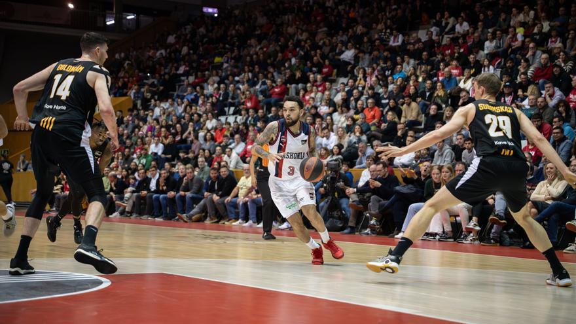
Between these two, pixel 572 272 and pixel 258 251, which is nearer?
pixel 572 272

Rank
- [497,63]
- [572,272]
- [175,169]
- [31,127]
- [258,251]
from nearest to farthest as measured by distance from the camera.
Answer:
[31,127] < [572,272] < [258,251] < [497,63] < [175,169]

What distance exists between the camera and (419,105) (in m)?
14.7

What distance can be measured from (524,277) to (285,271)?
227 centimetres

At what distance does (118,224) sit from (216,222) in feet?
8.81

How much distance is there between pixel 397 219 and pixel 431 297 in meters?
7.32

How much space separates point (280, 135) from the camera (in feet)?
23.6

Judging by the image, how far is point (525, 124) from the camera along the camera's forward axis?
543 cm

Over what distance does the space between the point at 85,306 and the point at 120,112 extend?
69.1 feet

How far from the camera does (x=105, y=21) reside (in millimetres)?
29828

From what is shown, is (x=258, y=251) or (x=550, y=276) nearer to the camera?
(x=550, y=276)

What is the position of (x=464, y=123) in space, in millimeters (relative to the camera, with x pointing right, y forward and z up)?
(1527, 5441, 334)

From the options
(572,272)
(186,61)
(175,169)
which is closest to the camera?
(572,272)

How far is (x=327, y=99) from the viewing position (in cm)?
1680

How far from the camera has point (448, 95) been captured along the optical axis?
14.0m

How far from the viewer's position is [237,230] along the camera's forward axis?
12.6 meters

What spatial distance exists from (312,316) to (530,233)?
278 cm

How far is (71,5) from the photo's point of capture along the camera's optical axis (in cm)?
3159

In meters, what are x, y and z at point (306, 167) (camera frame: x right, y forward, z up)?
(0.20, 6.93, -0.06)

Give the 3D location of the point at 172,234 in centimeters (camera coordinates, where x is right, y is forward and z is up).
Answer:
(-204, 1109, -127)

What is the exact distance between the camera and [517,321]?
3.65m

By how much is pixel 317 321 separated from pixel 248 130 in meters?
14.8
